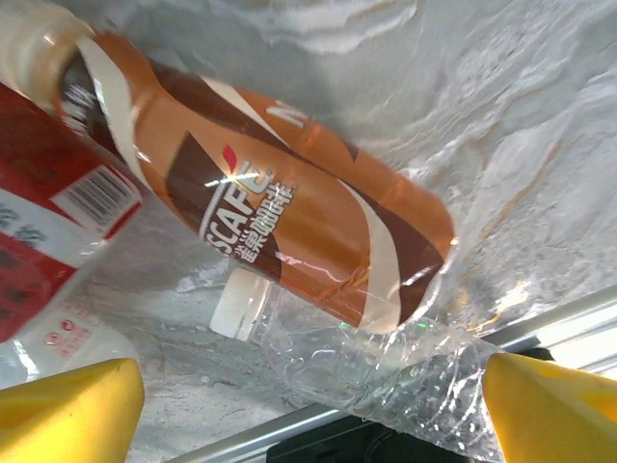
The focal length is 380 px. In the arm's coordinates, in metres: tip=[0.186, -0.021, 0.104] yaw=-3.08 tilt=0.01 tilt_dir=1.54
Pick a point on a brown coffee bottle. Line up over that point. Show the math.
Brown coffee bottle: pixel (289, 231)
Where the gripper would land: (312, 294)
Gap right in the image ≈ -0.007 m
Gap up in the image ≈ 0.023 m
Image right, in the arm's axes = (cos(yaw), sin(yaw)) = (cos(-3.08), sin(-3.08)) = (-0.998, -0.062)
Image up, in the arm's axes = (-sin(yaw), cos(yaw)) = (0.062, -0.998)
Move = gap right × image right + gap up × image up = -0.007 × (-0.998, -0.062) + 0.023 × (0.062, -0.998) = (0.008, -0.023) m
Target = tip + move = (0.186, -0.021) + (0.008, -0.023) = (0.194, -0.044) m
Length of the move = √(0.008² + (-0.023)²) = 0.024 m
Lined up already (within 0.02 m)? 0.024 ≥ 0.02, so no
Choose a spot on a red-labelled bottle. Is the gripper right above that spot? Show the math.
Red-labelled bottle: pixel (48, 222)
Where the gripper would land: (312, 294)
Gap right in the image ≈ -0.080 m
Gap up in the image ≈ 0.028 m
Image right, in the arm's axes = (cos(yaw), sin(yaw)) = (cos(-3.08), sin(-3.08)) = (-0.998, -0.062)
Image up, in the arm's axes = (-sin(yaw), cos(yaw)) = (0.062, -0.998)
Move = gap right × image right + gap up × image up = -0.080 × (-0.998, -0.062) + 0.028 × (0.062, -0.998) = (0.082, -0.023) m
Target = tip + move = (0.186, -0.021) + (0.082, -0.023) = (0.268, -0.044) m
Length of the move = √(0.082² + (-0.023)²) = 0.085 m
Lined up (within 0.02 m)? 0.085 ≥ 0.02, so no
